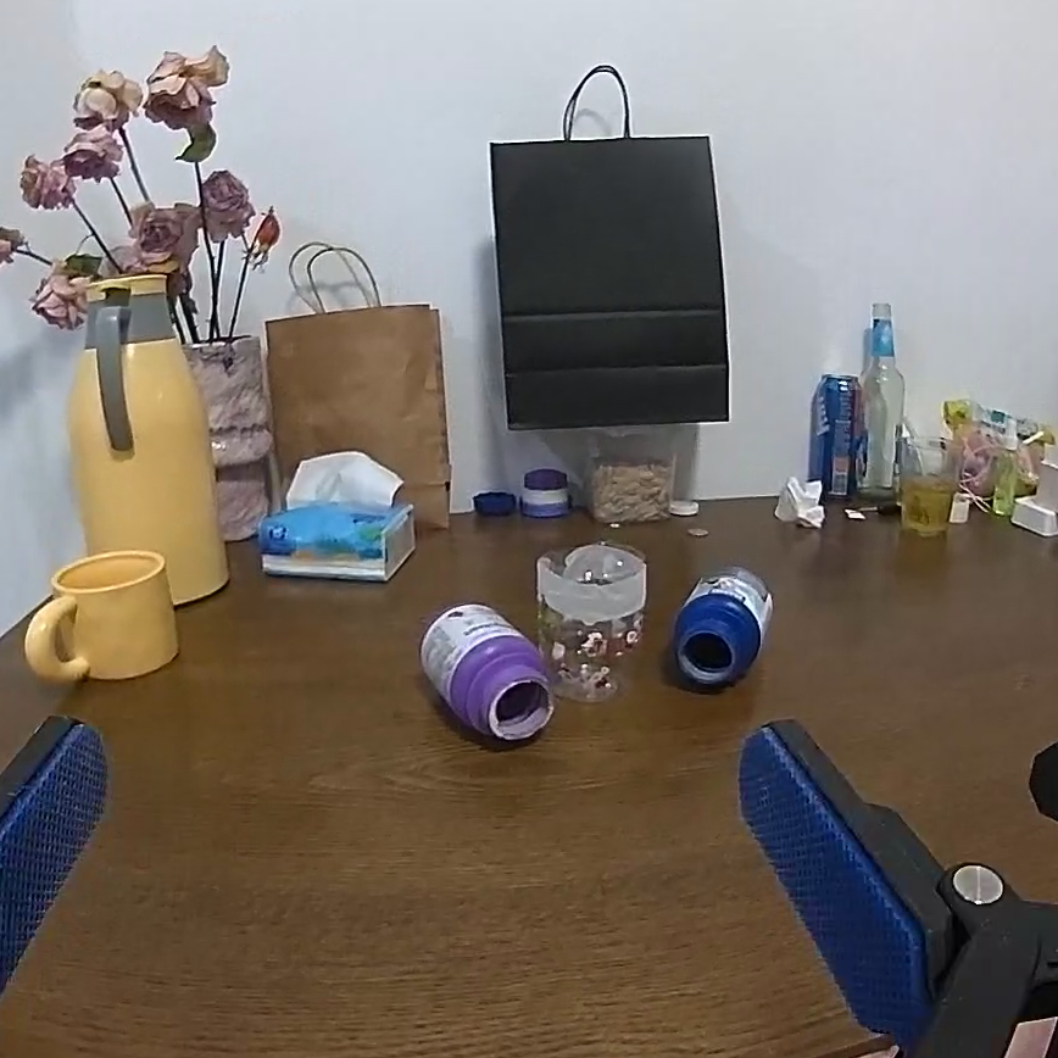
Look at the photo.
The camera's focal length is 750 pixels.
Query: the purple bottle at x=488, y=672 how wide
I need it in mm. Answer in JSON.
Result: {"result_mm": 66}
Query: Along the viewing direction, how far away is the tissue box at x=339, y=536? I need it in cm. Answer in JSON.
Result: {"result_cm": 71.7}
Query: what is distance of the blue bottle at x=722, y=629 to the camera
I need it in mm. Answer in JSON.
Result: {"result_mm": 451}
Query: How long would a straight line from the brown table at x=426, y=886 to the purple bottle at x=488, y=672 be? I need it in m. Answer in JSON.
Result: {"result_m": 0.136}
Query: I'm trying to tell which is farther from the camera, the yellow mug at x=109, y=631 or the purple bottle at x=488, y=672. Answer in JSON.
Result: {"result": "yellow mug"}
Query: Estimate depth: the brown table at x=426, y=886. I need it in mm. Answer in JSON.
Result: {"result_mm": 318}
